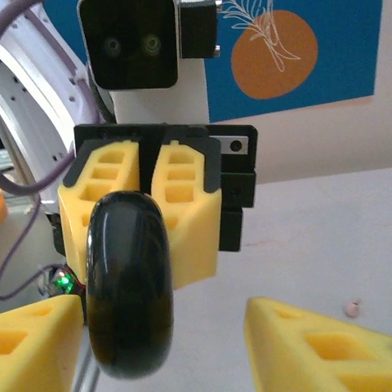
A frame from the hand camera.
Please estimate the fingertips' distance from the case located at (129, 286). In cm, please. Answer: approx. 2.4 cm
